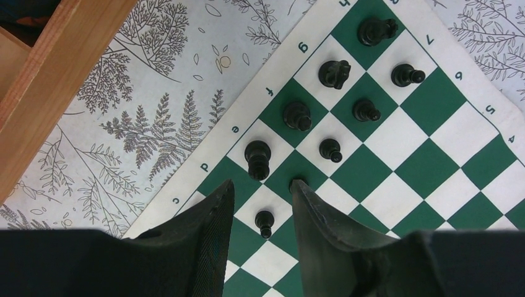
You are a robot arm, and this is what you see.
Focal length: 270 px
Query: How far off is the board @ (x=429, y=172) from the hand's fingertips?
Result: 5.8 in.
